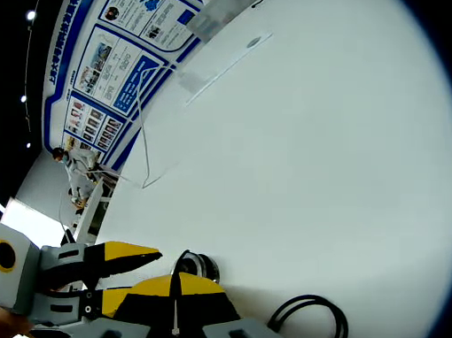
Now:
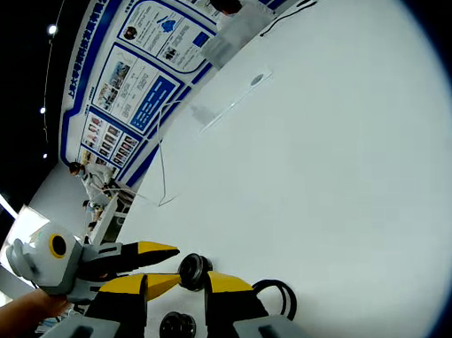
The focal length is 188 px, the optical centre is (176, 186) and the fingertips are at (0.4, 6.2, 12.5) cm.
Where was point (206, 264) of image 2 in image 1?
[210, 264]
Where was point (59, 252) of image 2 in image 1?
[6, 265]
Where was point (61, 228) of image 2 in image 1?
[10, 232]
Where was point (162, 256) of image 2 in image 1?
[139, 261]
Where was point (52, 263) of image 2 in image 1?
[1, 278]
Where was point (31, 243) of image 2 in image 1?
out of view
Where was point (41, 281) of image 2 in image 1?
out of view
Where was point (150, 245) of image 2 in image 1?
[120, 247]
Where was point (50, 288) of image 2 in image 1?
[6, 308]
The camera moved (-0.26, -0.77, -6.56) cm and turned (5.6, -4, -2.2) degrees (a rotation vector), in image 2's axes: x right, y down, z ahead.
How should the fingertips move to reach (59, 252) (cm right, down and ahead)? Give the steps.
Same point in image 1: (6, 265)
Lens distortion: too large to triangulate
Estimated depth ≈ 16.8 cm
Right of the camera ≈ -12.8 cm
Down from the camera ≈ 7.3 cm
Offset = (right, down, depth) − fingertips = (-12.8, 7.3, 16.8) − (0.4, 6.2, 12.5) = (-13.2, 1.1, 4.3) cm
Between the fingers? no
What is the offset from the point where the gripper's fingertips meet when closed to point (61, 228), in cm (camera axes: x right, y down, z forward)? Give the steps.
Same point in image 1: (10, 232)
Lens distortion: too large to triangulate
Estimated depth ≈ 18.8 cm
Right of the camera ≈ -13.6 cm
Down from the camera ≈ 5.0 cm
Offset = (right, down, depth) − fingertips = (-13.6, 5.0, 18.8) − (0.4, 6.2, 12.5) = (-14.0, -1.2, 6.3) cm
Between the fingers? no
